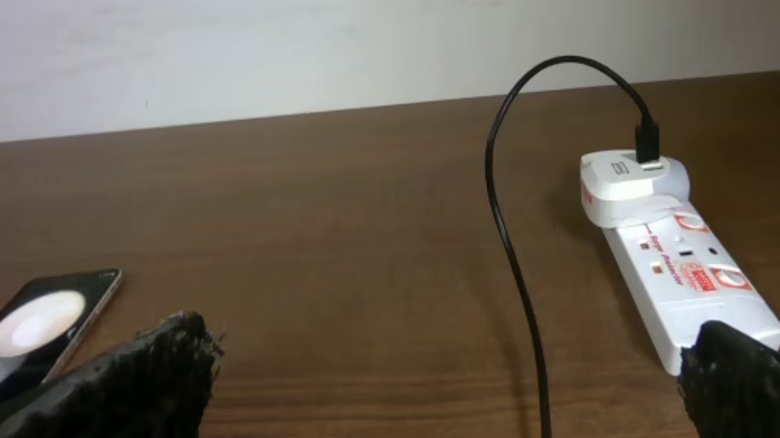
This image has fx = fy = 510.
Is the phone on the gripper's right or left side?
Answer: Left.
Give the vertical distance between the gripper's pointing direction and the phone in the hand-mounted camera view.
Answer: 0.176 m down.
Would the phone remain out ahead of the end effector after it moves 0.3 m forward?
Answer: No.
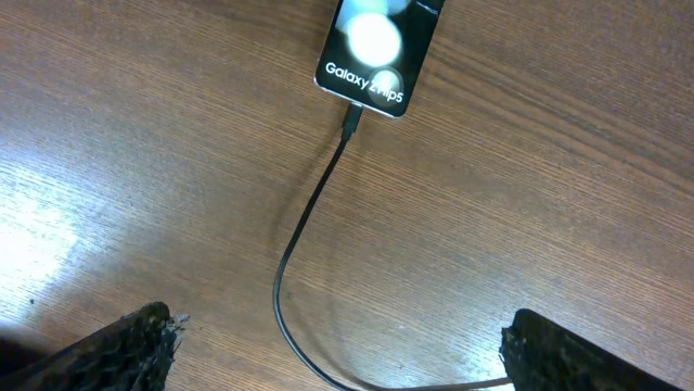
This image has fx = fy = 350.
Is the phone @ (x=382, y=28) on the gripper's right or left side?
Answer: Right.
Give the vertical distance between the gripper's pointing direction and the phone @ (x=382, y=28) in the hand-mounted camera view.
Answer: 0.075 m up.
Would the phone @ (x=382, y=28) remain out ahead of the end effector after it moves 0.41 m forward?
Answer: No.
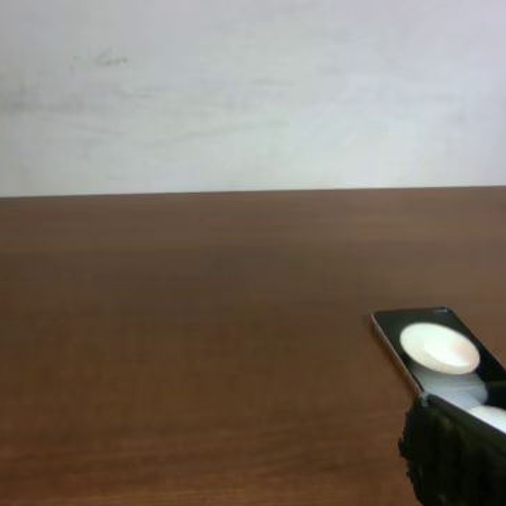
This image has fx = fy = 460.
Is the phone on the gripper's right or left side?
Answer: Right.
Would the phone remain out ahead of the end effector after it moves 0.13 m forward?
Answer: Yes.
